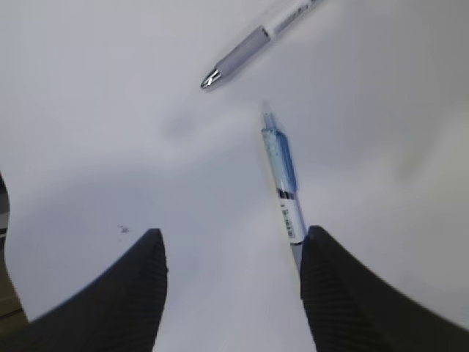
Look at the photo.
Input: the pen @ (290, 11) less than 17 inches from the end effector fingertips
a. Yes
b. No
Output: a
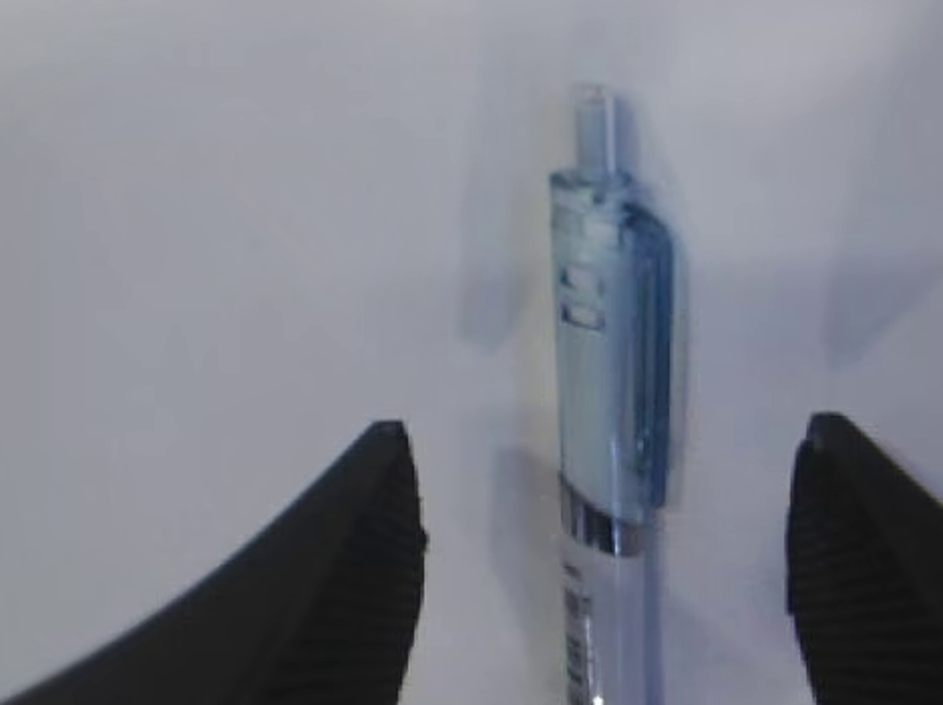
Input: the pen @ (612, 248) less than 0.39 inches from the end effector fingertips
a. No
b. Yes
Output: a
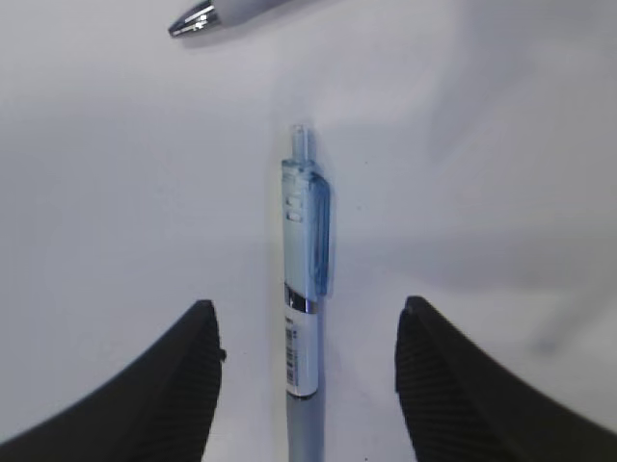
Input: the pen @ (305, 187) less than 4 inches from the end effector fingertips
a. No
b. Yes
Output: b
